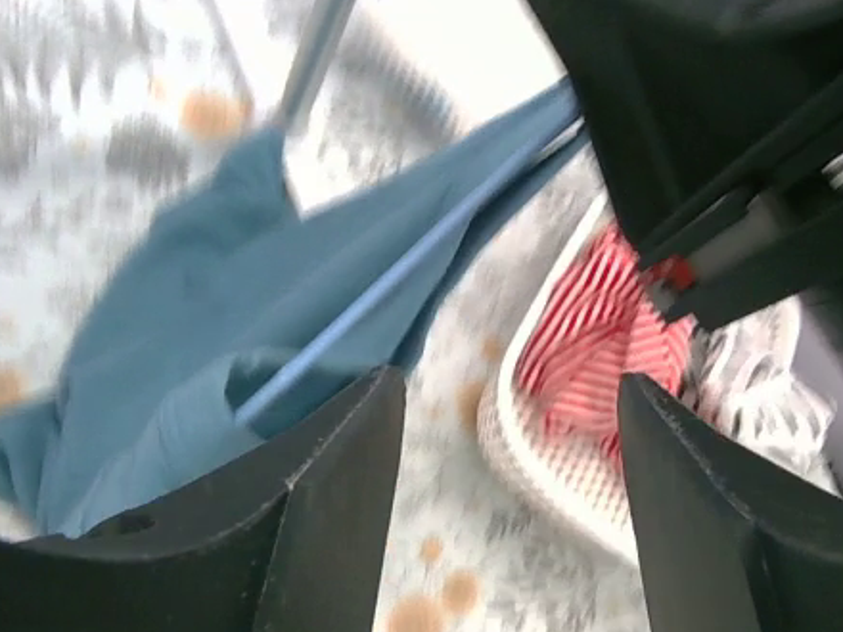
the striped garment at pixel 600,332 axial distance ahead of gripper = 27.5 cm
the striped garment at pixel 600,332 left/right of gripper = right
